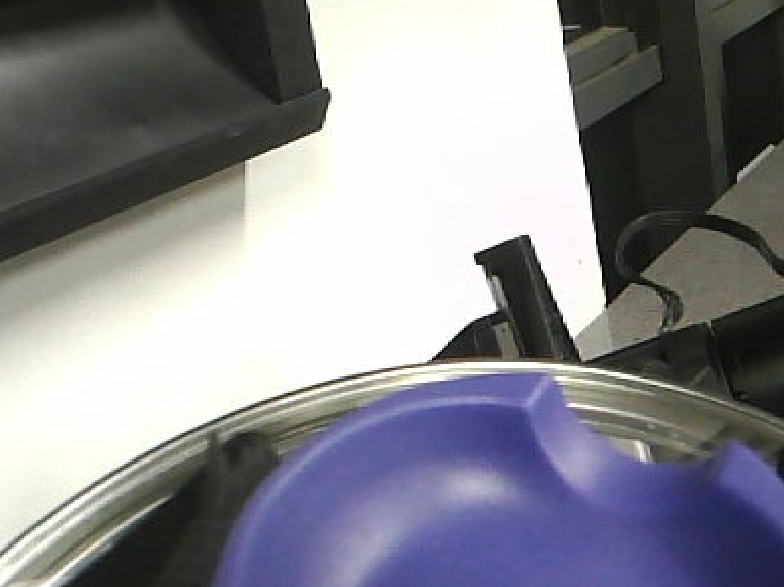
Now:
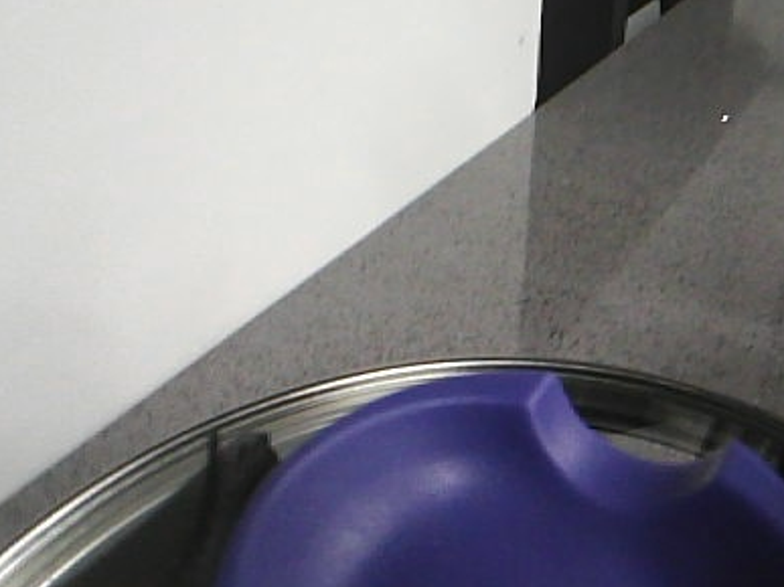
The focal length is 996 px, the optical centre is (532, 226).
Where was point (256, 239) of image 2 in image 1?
hidden
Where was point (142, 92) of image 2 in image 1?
[299, 380]
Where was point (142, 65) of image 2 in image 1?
[297, 364]
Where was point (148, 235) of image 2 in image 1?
hidden
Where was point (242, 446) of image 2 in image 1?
on the gripper
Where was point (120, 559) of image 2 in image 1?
on the gripper
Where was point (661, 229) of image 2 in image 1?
hidden
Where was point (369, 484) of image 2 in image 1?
moved
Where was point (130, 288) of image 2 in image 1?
hidden
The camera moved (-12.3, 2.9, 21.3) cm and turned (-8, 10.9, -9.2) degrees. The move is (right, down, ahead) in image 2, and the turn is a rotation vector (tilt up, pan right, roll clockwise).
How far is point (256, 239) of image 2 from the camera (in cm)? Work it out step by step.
In image 1: hidden, so can't triangulate
Depth by eye ≈ 49.3 cm
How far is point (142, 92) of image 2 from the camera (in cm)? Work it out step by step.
In image 1: (299, 380)
Lens distortion: small
With the camera's turn undone = (299, 380) rotated by (8, -10.9, 9.2) degrees = (79, 188)
Shift in y = 188 - 92 = 96 px
Pixels from centre = 188 - 226 = -38 px
Depth = (focal length × move down - pixels from centre × move ahead) / shift = (996 × 2.9 - (-38) × 21.3) / 96 = (2888.4 - (-809.4)) / 96 = 3697.8 / 96 = 38.5 cm
